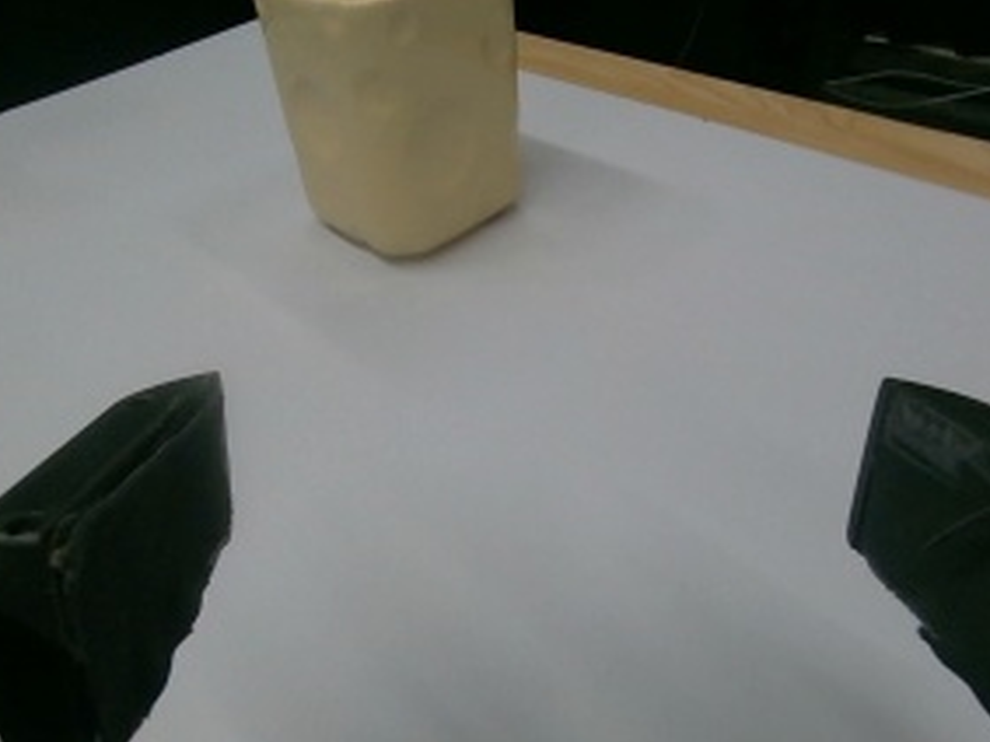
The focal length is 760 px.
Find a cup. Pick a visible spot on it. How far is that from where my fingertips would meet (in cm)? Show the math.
Where the fingertips would meet: pixel (524, 425), depth ≈ 11.2 cm
Cup: pixel (390, 33), depth ≈ 26.6 cm
Ahead = object depth - fingertip depth = 26.6 - 11.2 = 15.4 cm
Right of the fingertips ≈ -3.5 cm
Down from the fingertips ≈ -12.9 cm
Total distance = √(ahead² + right² + down²) = √(15.4² + (-3.5)² + (-12.9)²) = 20.4 cm
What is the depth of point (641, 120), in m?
0.417
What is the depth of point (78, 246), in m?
0.378
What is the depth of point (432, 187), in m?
0.311
